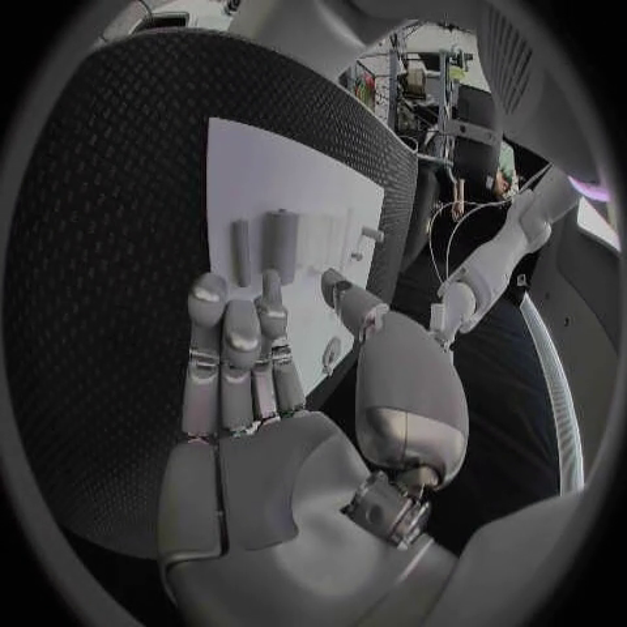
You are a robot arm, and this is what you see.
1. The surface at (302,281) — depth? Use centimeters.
24.4 cm
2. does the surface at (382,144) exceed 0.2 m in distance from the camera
yes
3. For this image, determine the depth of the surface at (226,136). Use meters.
0.107 m
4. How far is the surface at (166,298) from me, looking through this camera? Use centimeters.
12.1 cm
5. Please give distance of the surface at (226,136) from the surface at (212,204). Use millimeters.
48 mm
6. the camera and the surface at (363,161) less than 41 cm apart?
yes
